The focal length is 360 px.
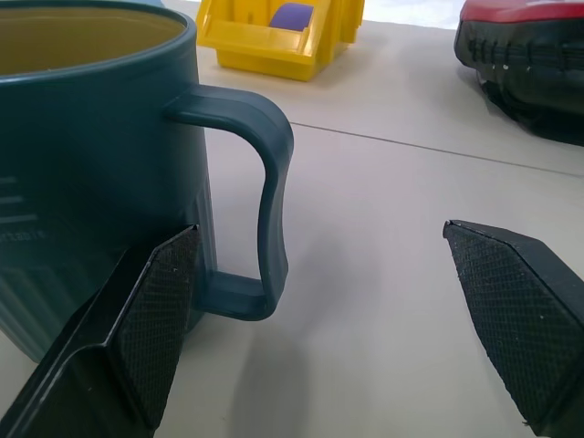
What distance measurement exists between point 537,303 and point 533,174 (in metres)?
0.208

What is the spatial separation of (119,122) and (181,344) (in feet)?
0.160

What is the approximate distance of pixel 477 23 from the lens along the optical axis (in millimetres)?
278

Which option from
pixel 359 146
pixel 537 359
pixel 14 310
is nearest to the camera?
pixel 537 359

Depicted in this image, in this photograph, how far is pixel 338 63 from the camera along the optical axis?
37.9 cm

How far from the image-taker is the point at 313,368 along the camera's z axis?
11.9 centimetres

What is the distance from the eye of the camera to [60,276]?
0.085 m

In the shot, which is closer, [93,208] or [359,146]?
[93,208]

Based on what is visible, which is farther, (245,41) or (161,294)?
(245,41)

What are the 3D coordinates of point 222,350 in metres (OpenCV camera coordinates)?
(-0.022, 0.045, 0.122)

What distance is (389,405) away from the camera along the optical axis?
0.110 m

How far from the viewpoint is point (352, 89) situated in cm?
32.7

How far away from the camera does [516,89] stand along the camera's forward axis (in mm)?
248

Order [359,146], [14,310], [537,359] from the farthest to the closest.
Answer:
[359,146] → [14,310] → [537,359]

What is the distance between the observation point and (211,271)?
116mm

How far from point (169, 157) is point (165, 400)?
0.171 feet

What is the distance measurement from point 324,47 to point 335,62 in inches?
1.66

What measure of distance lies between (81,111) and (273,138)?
0.041 metres

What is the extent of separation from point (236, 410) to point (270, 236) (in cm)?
5.4

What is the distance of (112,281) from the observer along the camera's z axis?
0.212ft

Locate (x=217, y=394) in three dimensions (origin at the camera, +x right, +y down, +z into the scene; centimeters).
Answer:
(-2.2, 5.5, 11.1)

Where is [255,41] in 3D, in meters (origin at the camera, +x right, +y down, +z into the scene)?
(-0.028, -0.156, 0.316)
